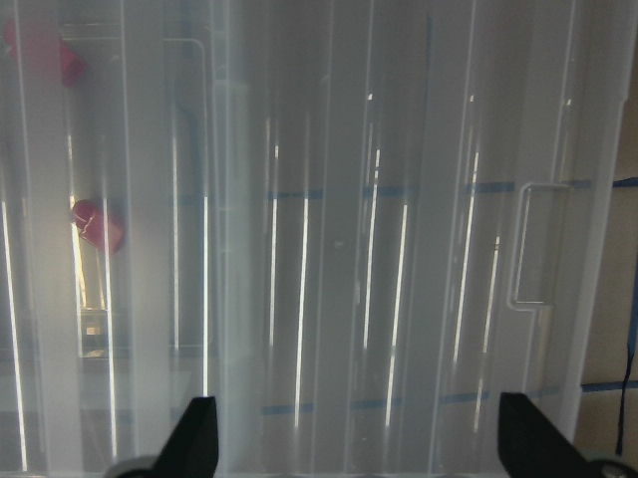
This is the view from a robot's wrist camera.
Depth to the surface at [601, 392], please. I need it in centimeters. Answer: Somewhere near 55.2 cm.
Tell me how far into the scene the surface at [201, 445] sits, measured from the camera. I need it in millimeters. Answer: Depth: 129 mm.
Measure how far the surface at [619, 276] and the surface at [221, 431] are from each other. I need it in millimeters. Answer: It's about 468 mm.
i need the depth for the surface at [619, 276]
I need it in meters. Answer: Somewhere near 0.525 m.
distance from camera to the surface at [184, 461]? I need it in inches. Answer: Close to 4.4 in.
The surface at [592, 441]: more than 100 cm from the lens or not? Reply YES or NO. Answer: NO
